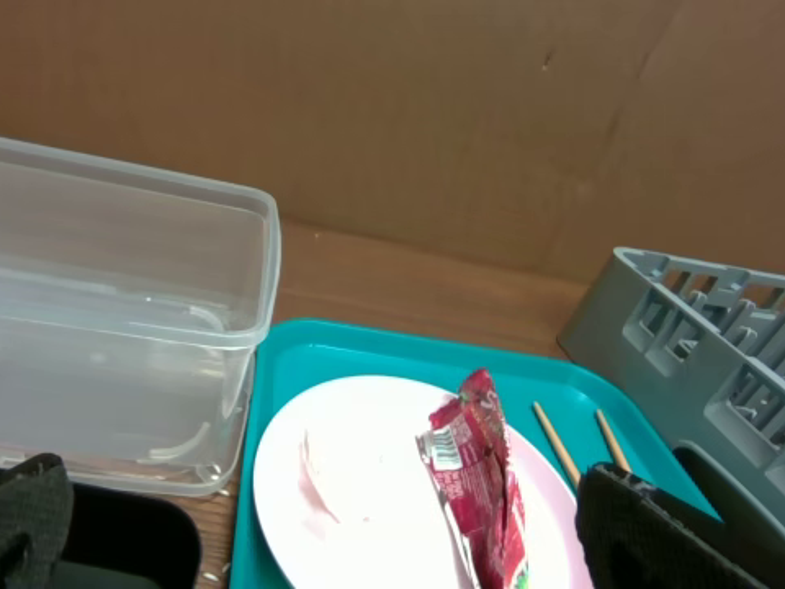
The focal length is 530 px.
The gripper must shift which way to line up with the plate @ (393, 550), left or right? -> right
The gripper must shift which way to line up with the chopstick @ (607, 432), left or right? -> right
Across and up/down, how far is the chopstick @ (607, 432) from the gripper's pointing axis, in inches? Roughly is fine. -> 8 in right, then 8 in down
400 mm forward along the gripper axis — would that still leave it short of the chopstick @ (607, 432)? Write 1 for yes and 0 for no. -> 0
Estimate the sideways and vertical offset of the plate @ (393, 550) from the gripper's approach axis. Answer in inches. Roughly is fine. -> 1 in right, then 6 in down
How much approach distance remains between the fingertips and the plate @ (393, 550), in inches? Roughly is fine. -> approximately 5 in
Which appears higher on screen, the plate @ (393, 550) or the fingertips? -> the fingertips
